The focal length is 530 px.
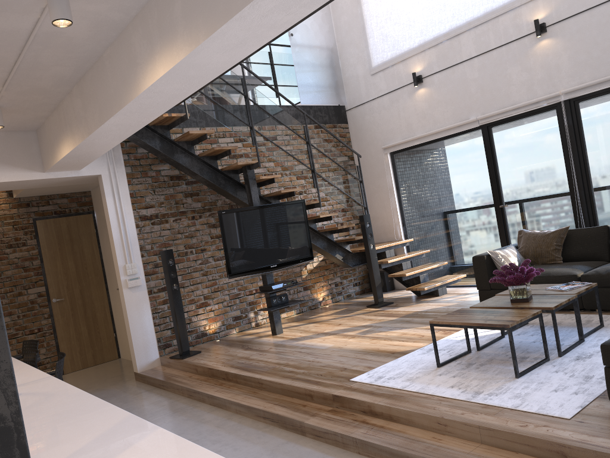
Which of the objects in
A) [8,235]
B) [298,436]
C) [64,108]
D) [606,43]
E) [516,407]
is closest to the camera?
[516,407]

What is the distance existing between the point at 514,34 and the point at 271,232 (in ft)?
11.8

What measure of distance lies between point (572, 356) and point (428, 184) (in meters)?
4.12

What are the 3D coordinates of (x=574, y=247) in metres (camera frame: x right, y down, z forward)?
(2.75, 0.10, 5.38)

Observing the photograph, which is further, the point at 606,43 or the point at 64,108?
the point at 606,43

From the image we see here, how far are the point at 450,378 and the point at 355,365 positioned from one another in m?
0.93

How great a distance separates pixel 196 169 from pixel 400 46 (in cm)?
339

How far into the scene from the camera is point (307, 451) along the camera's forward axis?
131 inches

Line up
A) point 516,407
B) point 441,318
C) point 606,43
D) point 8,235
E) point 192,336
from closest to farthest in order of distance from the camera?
point 516,407 → point 441,318 → point 606,43 → point 192,336 → point 8,235

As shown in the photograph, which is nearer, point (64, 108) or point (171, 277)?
point (64, 108)

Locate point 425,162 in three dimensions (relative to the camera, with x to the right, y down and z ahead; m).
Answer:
(1.68, -1.04, 7.38)

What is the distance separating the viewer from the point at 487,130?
6.56m

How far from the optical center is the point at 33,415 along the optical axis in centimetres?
188

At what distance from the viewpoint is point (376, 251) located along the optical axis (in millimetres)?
7293

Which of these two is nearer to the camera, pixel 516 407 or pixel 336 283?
pixel 516 407

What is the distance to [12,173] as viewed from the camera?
210 inches

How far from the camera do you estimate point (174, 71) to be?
10.1 ft

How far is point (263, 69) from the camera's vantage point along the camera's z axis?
7527 millimetres

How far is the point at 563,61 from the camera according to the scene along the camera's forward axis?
569 cm

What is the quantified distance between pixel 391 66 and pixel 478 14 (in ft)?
4.76

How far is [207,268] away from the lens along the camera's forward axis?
6585 millimetres

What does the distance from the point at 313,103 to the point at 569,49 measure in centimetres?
348

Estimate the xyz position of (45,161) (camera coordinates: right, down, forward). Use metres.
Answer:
(-2.66, -0.78, 5.42)
